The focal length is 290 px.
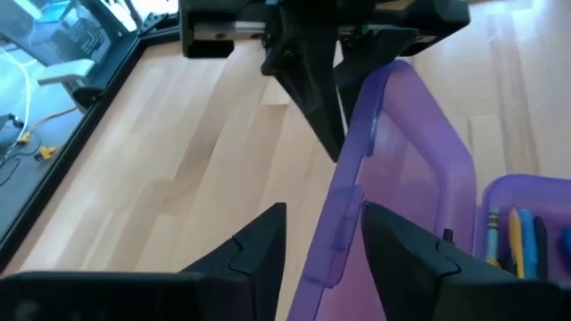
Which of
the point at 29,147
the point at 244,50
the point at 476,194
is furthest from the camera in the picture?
the point at 29,147

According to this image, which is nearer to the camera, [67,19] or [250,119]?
[250,119]

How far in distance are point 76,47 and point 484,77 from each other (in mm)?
1790

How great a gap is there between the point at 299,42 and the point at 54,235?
0.475m

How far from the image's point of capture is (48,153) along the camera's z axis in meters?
2.175

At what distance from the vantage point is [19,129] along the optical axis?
2491 millimetres

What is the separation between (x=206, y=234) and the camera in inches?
13.21

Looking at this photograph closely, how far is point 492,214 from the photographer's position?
9.39 inches

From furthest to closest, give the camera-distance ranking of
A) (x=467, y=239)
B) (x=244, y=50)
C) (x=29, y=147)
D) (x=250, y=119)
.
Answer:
(x=29, y=147), (x=244, y=50), (x=250, y=119), (x=467, y=239)

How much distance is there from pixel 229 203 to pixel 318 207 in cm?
11.1

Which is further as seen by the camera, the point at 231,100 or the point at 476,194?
the point at 231,100

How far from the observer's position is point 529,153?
0.859ft

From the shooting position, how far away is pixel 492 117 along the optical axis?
29.2cm

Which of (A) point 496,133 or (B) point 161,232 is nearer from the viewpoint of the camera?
(A) point 496,133

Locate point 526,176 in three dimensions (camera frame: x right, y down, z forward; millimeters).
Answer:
(197, 11, 236)

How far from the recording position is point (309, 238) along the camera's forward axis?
29.2 centimetres

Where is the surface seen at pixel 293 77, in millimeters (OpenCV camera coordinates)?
(3, -55, 183)

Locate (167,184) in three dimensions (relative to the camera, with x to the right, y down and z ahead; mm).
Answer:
(-168, 28, 400)

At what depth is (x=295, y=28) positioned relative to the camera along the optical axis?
15.5 centimetres

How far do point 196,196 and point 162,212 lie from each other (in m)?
0.051

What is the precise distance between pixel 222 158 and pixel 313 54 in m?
0.256

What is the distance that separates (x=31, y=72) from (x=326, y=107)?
3.936m

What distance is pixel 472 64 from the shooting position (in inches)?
13.05
